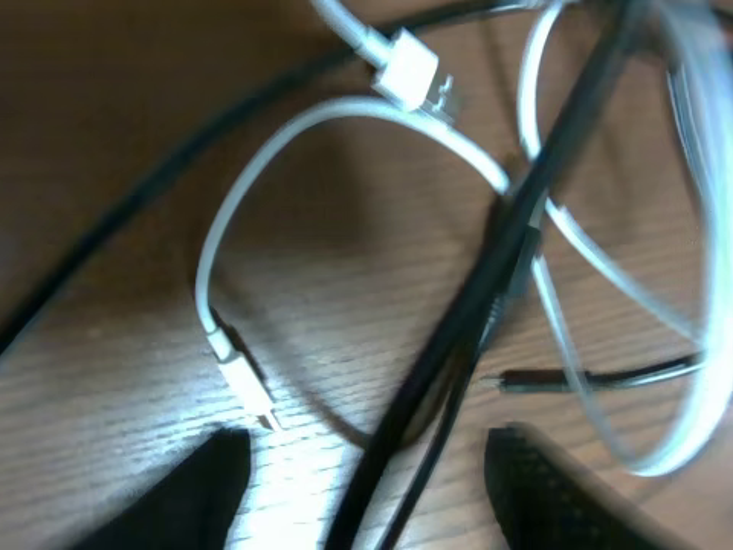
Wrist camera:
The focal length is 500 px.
The surface at <374, 63> appears at a camera distance of 13.2 cm.
The distance from the camera to the surface at <208, 468> is 7.3 cm.
The surface at <680, 410> has a depth from the camera of 19.4 cm.
The scene depth at the surface at <365, 300> is 14.1 cm.
The surface at <278, 57> has a depth from the camera of 12.4 cm.
